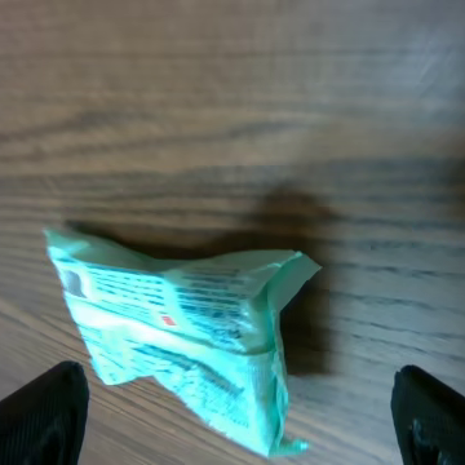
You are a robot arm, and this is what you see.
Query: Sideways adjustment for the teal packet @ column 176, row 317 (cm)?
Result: Left: 2.2 centimetres
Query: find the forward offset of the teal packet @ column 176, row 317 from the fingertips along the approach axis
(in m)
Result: 0.042 metres
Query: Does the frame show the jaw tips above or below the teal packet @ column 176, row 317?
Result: Below
